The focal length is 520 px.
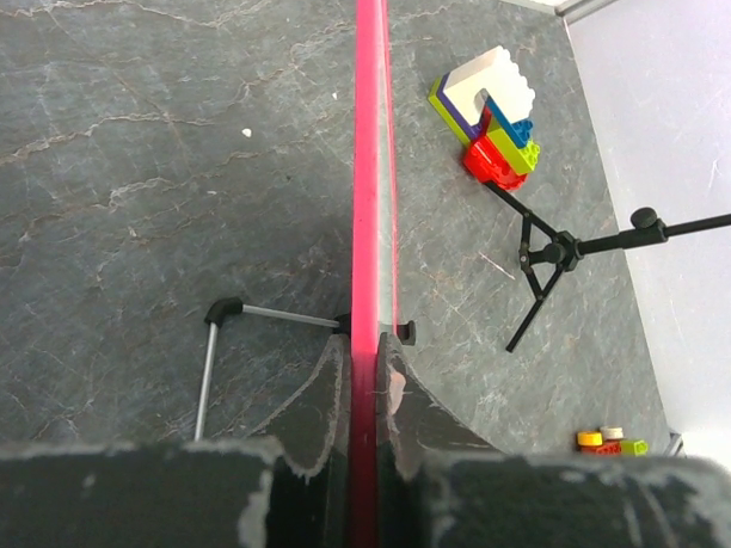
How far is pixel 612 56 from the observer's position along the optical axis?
0.797 m

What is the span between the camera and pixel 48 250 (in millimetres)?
268

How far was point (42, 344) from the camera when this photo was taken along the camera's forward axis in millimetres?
259

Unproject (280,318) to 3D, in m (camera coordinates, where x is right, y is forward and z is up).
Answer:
(-0.059, 0.357, -0.031)

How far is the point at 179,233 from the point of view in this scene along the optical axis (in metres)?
0.318

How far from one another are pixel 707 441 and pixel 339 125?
0.812 m

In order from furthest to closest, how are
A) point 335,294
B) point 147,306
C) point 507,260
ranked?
point 507,260 > point 335,294 > point 147,306

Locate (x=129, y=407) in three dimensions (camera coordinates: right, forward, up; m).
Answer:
(-0.129, 0.283, -0.073)

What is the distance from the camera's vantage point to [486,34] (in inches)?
24.19

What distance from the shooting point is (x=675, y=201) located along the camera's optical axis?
2.568 ft

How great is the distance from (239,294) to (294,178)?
100 millimetres

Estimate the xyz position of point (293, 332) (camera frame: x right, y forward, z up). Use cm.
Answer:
(-5.1, 36.3, -4.1)

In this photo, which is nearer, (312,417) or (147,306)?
(312,417)

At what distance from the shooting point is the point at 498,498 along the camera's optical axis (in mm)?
31

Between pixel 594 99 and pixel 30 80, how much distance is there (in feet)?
2.610

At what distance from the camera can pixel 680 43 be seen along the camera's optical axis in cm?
73.5

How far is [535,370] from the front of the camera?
57.4cm

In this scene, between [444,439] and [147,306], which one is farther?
[147,306]

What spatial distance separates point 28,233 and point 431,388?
1.054ft

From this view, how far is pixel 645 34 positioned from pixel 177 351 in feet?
2.642

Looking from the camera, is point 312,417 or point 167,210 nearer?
point 312,417

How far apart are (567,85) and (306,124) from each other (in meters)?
0.527

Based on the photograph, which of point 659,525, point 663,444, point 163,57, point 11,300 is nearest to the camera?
point 659,525
